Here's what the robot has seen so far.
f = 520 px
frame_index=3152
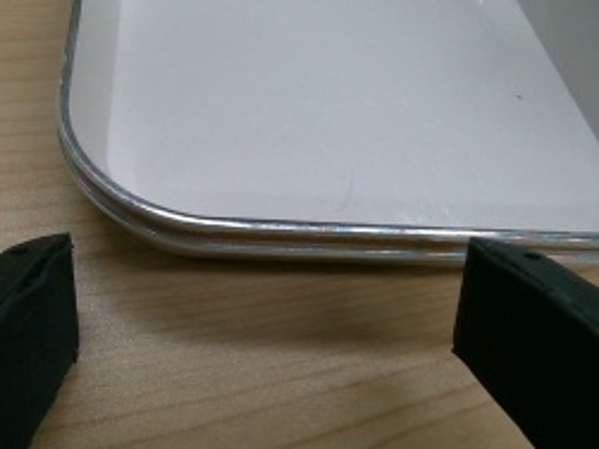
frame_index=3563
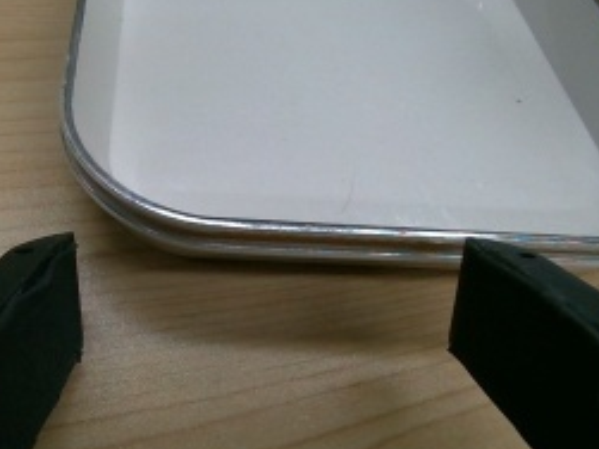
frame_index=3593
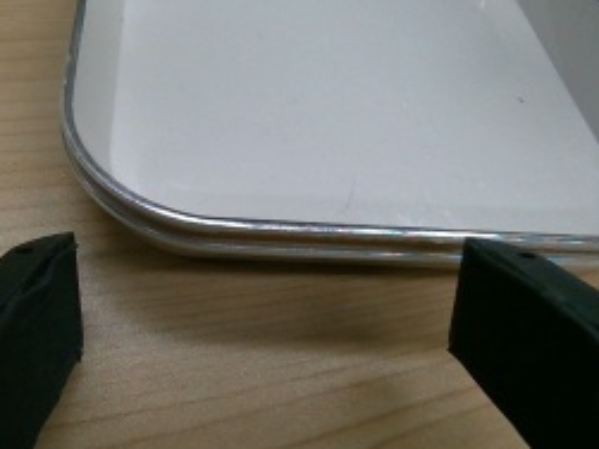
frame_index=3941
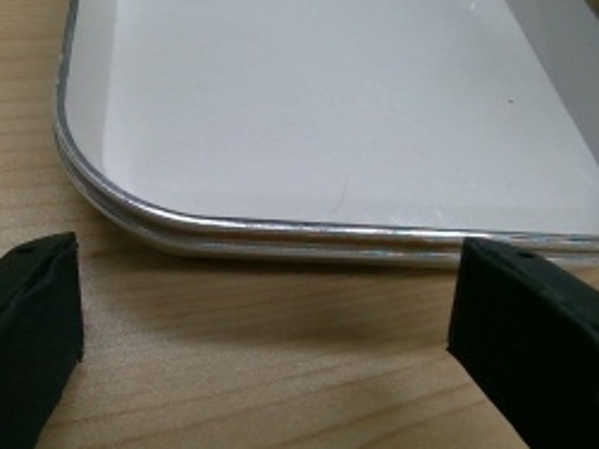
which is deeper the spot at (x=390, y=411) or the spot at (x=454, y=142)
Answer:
Of the spot at (x=390, y=411) and the spot at (x=454, y=142), the camera is farther from the spot at (x=454, y=142).
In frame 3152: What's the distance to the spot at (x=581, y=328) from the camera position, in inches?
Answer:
The depth of the spot at (x=581, y=328) is 2.8 inches.
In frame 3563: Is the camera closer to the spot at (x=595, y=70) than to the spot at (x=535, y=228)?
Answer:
No.
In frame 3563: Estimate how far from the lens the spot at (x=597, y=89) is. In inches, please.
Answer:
The estimated depth of the spot at (x=597, y=89) from the camera is 6.6 inches.
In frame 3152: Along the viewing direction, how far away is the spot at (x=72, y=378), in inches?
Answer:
Relative to the camera, the spot at (x=72, y=378) sits at a depth of 3.6 inches.
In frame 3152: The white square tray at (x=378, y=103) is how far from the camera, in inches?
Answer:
The estimated depth of the white square tray at (x=378, y=103) from the camera is 5.9 inches.
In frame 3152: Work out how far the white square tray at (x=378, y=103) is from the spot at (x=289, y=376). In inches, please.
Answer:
The spot at (x=289, y=376) lies at a distance from the white square tray at (x=378, y=103) of about 3.2 inches.
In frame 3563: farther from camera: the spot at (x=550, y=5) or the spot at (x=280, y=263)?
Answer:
Of the spot at (x=550, y=5) and the spot at (x=280, y=263), the one farther from the camera is the spot at (x=550, y=5).
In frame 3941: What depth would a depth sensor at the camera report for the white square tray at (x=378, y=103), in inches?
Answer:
The white square tray at (x=378, y=103) has a depth from the camera of 6.0 inches.
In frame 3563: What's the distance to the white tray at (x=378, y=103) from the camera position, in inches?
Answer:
In camera coordinates, the white tray at (x=378, y=103) has a depth of 6.0 inches.
